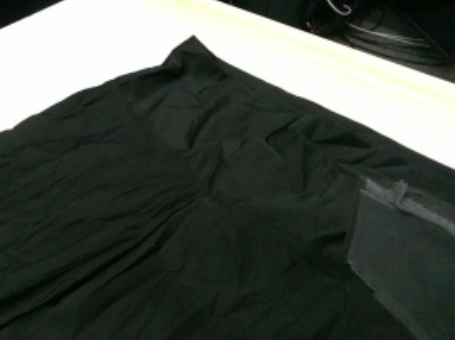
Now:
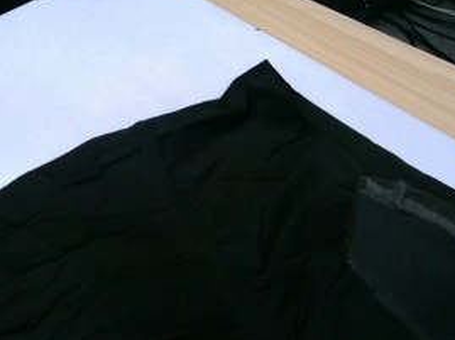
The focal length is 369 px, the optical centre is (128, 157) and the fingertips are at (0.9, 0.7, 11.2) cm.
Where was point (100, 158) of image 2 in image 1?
[83, 99]
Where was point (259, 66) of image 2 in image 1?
[189, 40]
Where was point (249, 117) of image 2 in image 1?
[183, 71]
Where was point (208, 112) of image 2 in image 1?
[155, 69]
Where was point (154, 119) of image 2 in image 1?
[118, 77]
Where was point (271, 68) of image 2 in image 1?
[197, 40]
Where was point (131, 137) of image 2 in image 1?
[102, 87]
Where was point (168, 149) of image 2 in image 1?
[128, 92]
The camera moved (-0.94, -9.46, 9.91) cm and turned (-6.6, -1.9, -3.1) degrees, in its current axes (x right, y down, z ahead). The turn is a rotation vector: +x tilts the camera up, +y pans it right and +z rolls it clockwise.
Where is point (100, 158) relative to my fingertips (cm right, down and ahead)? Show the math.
In image 1: (83, 99)
Lens distortion: small
Corrected for the turn = (83, 99) rotated by (6.6, 1.9, 3.1) degrees = (99, 53)
Shift in y = 53 − 158 = -105 px
Pixels from centre = 53 − 157 = -104 px
Depth = (focal length × move down − pixels from centre × move ahead) / shift = (369 × (-9.46) − (-104) × 9.91) / (-105) = (-3490.74 − (-1030.64)) / (-105) = -2460.1 / (-105) = 23.4 cm
Right of the camera = (x − centre x) × depth / focal length = (100 − 128) × 23.4 / 369 = -1.8 cm
Down from the camera = (y − centre y) × depth / focal length = (158 − 157) × 23.4 / 369 = 0.1 cm
From the fingertips = (right, down, depth) − fingertips = (-1.8, 0.1, 23.4) − (0.9, 0.7, 11.2) = (-2.7, -0.6, 12.2) cm
Between the fingers? no
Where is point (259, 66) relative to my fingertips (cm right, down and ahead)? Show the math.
In image 1: (189, 40)
Lens distortion: small
Corrected for the turn = (189, 40) rotated by (6.6, 1.9, 3.1) degrees = (212, -6)
Shift in y = -6 − 66 = -72 px
Pixels from centre = -6 − 157 = -163 px
Depth = (focal length × move down − pixels from centre × move ahead) / shift = (369 × (-9.46) − (-163) × 9.91) / (-72) = (-3490.74 − (-1615.33)) / (-72) = -1875.41 / (-72) = 26.0 cm
Right of the camera = (x − centre x) × depth / focal length = (259 − 128) × 26.0 / 369 = 9.2 cm
Down from the camera = (y − centre y) × depth / focal length = (66 − 157) × 26.0 / 369 = -6.4 cm
From the fingertips = (right, down, depth) − fingertips = (9.2, -6.4, 26.0) − (0.9, 0.7, 11.2) = (8.3, -7.1, 14.8) cm
Between the fingers? no
